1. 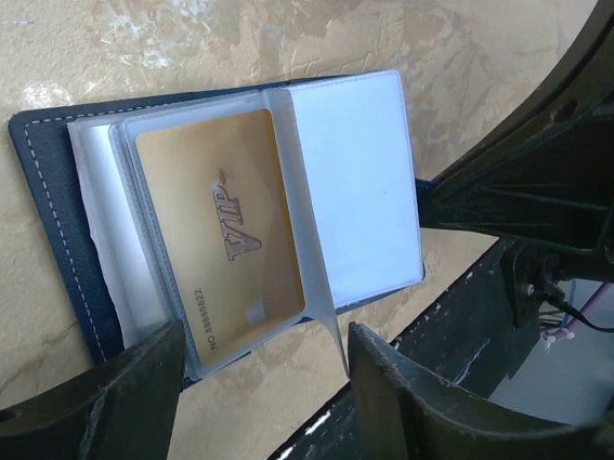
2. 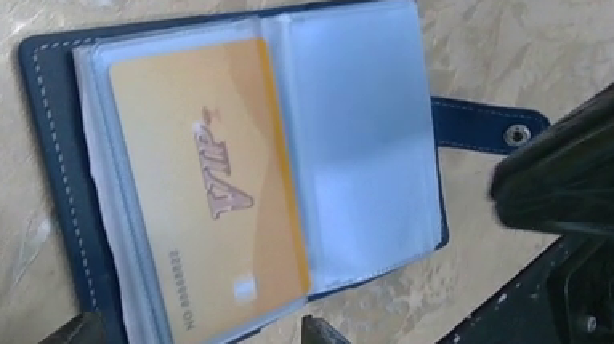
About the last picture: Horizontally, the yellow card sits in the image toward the left.
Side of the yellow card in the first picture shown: left.
